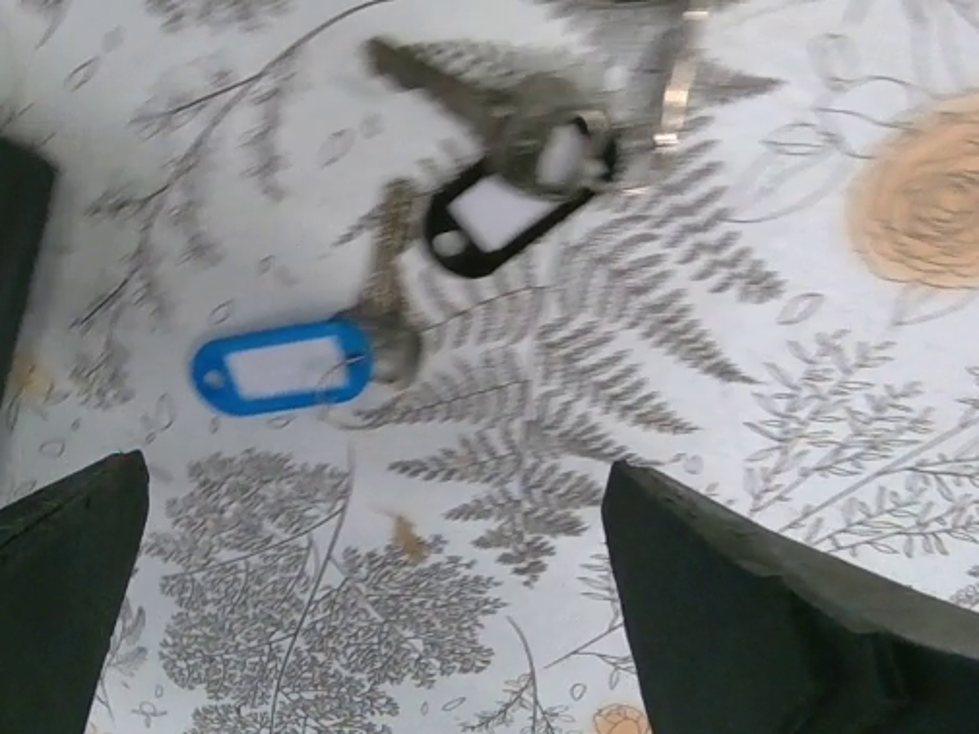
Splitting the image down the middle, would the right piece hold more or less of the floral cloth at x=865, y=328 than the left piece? more
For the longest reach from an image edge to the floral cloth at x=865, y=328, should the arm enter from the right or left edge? left
